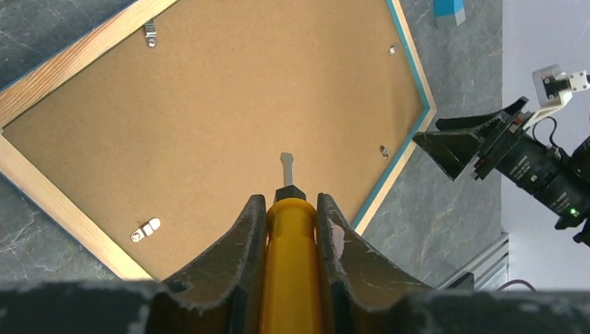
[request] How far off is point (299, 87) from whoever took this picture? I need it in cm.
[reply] 41.4
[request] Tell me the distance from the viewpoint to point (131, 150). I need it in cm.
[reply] 30.5
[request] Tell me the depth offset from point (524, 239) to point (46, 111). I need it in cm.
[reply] -63.9
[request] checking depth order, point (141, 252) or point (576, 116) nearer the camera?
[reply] point (141, 252)
